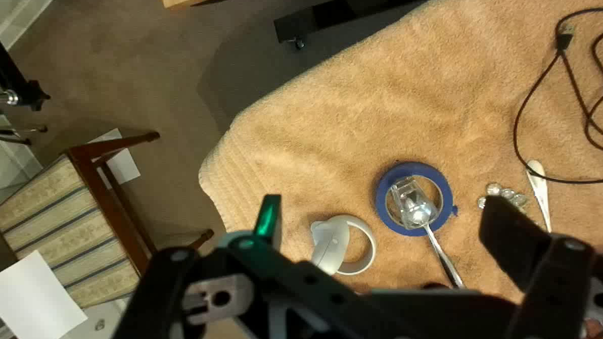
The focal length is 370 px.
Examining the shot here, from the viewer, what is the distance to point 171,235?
66.05 inches

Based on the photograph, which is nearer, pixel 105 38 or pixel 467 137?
pixel 467 137

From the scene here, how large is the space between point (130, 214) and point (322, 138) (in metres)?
1.377

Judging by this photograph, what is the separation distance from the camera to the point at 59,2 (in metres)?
1.546

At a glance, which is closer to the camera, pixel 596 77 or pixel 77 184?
pixel 596 77

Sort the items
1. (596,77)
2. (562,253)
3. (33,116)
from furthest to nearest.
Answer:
(33,116) → (596,77) → (562,253)

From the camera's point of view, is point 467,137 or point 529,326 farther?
point 467,137

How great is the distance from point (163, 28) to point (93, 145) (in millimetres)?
542

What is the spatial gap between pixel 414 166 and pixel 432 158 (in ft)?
0.121

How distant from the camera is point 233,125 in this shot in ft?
1.964

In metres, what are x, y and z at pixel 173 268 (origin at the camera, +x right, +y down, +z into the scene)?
(-0.035, 0.027, 0.103)

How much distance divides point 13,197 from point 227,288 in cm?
140.7

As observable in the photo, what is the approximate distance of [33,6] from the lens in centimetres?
153.4

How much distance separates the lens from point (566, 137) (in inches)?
18.99

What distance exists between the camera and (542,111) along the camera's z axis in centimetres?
48.3

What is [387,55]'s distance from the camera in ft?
1.692

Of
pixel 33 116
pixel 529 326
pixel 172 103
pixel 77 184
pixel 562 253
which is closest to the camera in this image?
pixel 529 326

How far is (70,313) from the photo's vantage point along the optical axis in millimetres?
1215

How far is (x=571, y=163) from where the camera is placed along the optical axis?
1.602 feet

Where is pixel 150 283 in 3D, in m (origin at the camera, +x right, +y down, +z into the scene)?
(-0.039, 0.030, 0.097)

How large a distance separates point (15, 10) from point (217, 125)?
0.936m

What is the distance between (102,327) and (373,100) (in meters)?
1.509

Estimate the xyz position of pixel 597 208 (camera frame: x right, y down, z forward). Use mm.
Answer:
(401, 53, 494)
